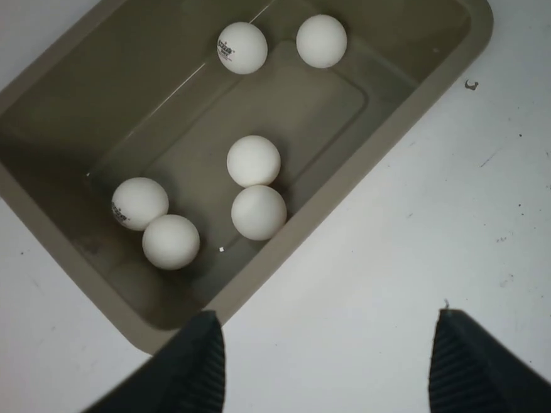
Prompt: I need to know which is nearer the camera, the point at <512, 373> or the point at <154, 14>.
Response: The point at <512, 373>.

Prompt: Pick the nearer of the point at <467, 373> and the point at <76, 145>.
Response: The point at <467, 373>.

Prompt: how far the point at <512, 373> from the point at <76, 145>
No need to be exact.
Response: 40 cm.

